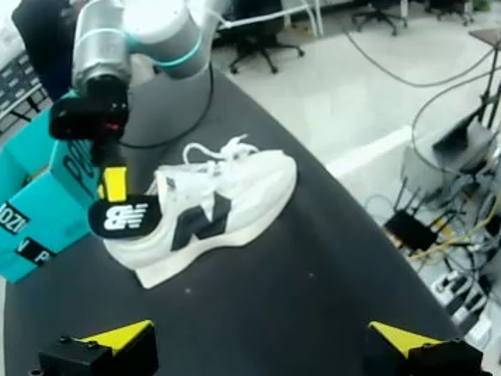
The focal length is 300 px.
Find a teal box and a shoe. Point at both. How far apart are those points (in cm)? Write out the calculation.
Teal box: pixel (39, 191), depth ~ 38.5 cm
Shoe: pixel (221, 202), depth ~ 38.0 cm
Difference across the image ~ 31.3 cm
Depth difference = 38.5 - 38.0 = 0.5 cm
Distance = sqrt(difference across the image**2 + depth difference**2) = sqrt(31.3**2 + 0.5**2) = 31.3 cm
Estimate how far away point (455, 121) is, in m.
1.587
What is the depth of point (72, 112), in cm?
30.1
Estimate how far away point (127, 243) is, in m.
0.345
